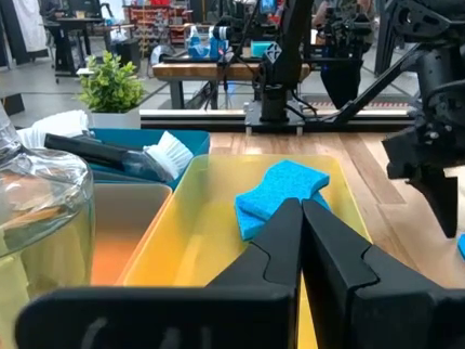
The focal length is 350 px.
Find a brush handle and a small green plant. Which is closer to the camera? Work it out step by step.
Brush handle: pixel (103, 154), depth ~ 50.1 cm
Small green plant: pixel (113, 93), depth ~ 69.9 cm
Depths: 50.1 < 69.9
Closer to the camera: brush handle
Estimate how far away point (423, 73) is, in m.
0.370
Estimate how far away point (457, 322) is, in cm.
3.6
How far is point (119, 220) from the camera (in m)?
0.424
